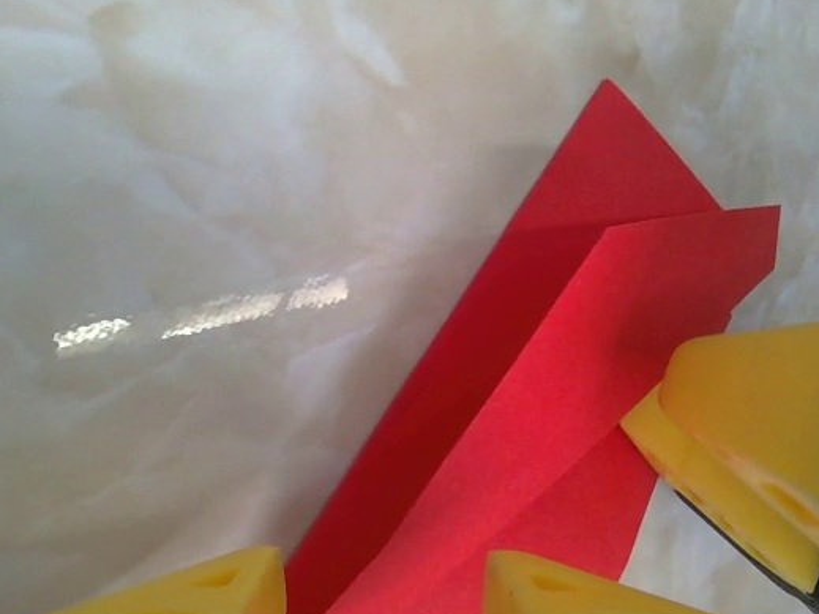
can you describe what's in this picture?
a piece of folded red paper lies on a shiny, marbled whitish surface, with yellow gripper fingers reaching in from the bottom and another yellow piece at the right.

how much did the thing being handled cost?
can't tell from the photo

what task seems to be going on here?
it looks like a robot or hand-held gripper is folding or handling a sheet of red paper.

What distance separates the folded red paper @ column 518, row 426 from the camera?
114 mm.

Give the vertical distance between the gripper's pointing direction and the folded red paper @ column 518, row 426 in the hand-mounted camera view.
10 mm up.

